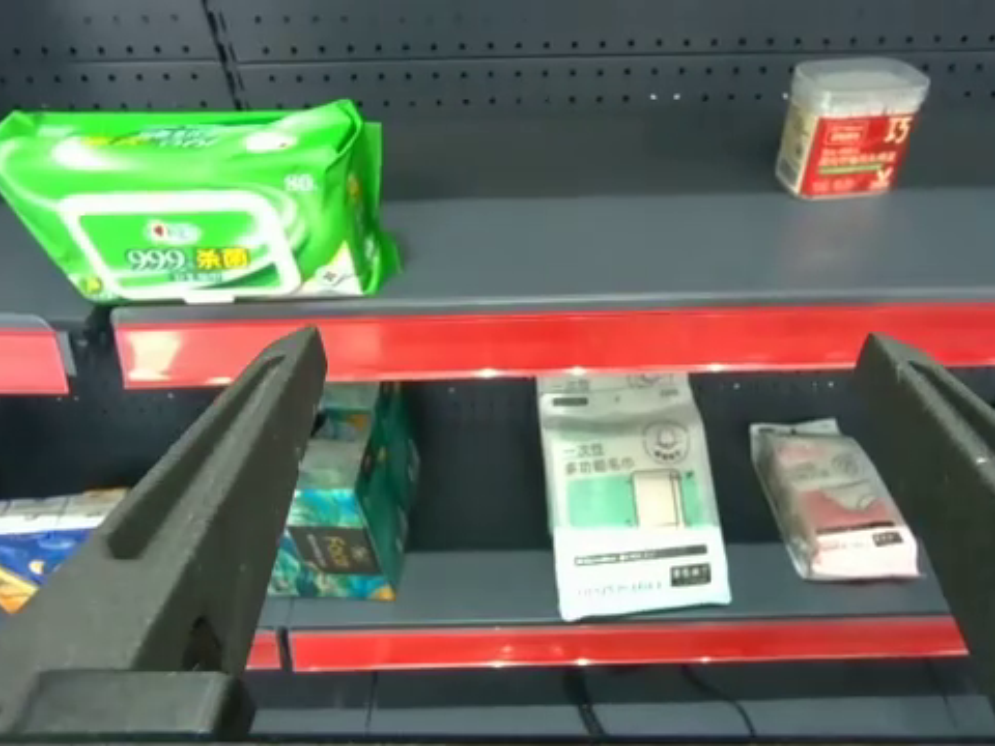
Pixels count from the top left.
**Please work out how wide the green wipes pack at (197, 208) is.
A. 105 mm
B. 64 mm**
A.

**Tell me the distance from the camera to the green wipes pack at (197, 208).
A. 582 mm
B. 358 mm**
B.

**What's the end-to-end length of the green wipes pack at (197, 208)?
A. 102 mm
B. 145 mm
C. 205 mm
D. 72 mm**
C.

